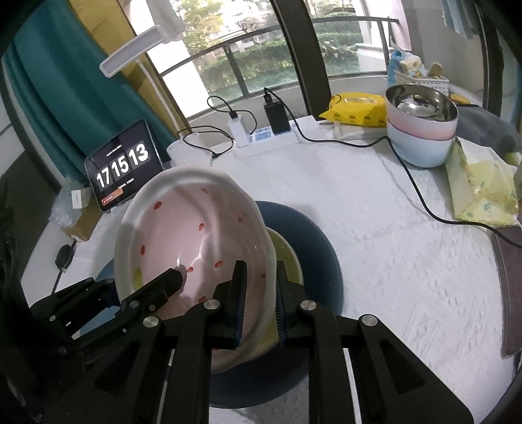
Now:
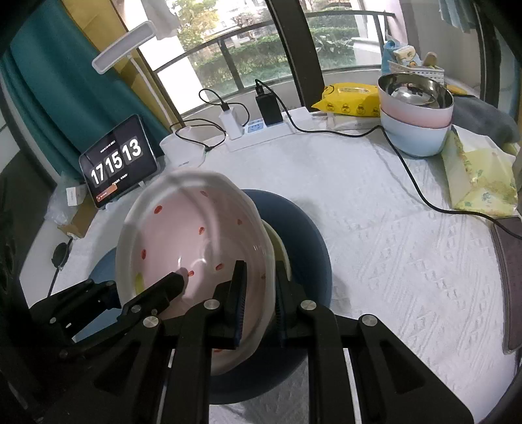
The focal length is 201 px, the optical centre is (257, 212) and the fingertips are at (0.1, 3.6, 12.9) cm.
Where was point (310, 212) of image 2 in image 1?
[318, 223]
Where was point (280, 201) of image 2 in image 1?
[289, 211]
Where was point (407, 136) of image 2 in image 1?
[413, 147]
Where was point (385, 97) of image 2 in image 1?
[392, 109]
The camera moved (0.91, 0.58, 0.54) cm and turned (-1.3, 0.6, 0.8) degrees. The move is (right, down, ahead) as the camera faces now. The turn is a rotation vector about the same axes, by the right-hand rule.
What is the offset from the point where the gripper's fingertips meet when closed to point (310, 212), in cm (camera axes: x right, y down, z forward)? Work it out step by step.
Match in image 1: (318, 223)
Lens distortion: small
Corrected for the turn = (318, 223) rotated by (1.3, -0.6, -0.8) degrees = (316, 218)
Disparity in x = 316 - 310 = 6 px, too small to triangulate
Depth ≈ 23.7 cm
Right of the camera = (x - centre x) × depth / focal length = (310 - 257) × 23.7 / 201 = 6.2 cm
Down from the camera = (y - centre y) × depth / focal length = (212 - 212) × 23.7 / 201 = 0.0 cm
Offset = (right, down, depth) - fingertips = (6.2, 0.0, 23.7) - (0.1, 3.6, 12.9) = (6.1, -3.6, 10.8) cm
Would closing now pinch that exact spot? no
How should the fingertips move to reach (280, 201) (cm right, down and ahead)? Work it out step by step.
Match in image 1: (289, 211)
Lens distortion: small
Corrected for the turn = (289, 211) rotated by (1.3, -0.6, -0.8) degrees = (287, 206)
Disparity in x = 287 - 280 = 7 px, too small to triangulate
Depth ≈ 15.0 cm
Right of the camera = (x - centre x) × depth / focal length = (280 - 257) × 15.0 / 201 = 1.7 cm
Down from the camera = (y - centre y) × depth / focal length = (201 - 212) × 15.0 / 201 = -0.8 cm
Offset = (right, down, depth) - fingertips = (1.7, -0.8, 15.0) - (0.1, 3.6, 12.9) = (1.6, -4.4, 2.1) cm
Would closing now pinch that exact spot? no
